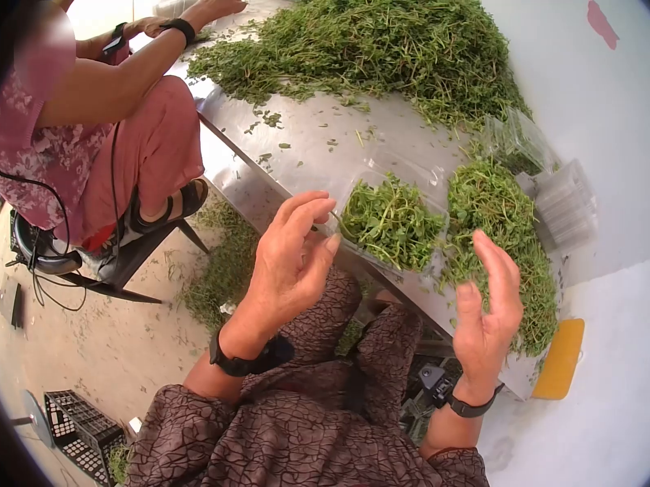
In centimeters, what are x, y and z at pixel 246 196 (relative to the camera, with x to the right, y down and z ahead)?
(-30.3, -17.8, 91.6)

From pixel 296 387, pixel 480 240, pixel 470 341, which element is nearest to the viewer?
pixel 470 341

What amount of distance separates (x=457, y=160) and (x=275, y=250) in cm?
37.6

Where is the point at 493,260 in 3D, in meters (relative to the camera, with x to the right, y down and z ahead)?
(0.147, 0.015, 0.184)

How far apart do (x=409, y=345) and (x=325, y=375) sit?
0.177 metres

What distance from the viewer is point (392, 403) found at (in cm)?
38.8

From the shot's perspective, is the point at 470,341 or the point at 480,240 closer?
the point at 470,341

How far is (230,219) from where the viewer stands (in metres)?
1.025

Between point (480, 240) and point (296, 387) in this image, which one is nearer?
point (480, 240)

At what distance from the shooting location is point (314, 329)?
429 mm

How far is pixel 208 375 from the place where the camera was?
232 mm

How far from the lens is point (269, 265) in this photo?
0.205m

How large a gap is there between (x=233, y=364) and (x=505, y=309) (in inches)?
10.36

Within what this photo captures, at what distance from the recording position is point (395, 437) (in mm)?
256

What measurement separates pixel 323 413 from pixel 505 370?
29.5cm

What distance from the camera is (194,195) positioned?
0.609 meters

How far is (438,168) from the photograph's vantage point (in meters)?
0.364

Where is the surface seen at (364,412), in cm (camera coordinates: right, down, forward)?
(5.7, 26.9, 32.7)

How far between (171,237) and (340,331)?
89.6 centimetres

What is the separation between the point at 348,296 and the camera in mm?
469

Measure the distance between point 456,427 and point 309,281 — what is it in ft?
0.864

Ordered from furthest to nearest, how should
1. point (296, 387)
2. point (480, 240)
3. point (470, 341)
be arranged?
point (296, 387) > point (480, 240) > point (470, 341)
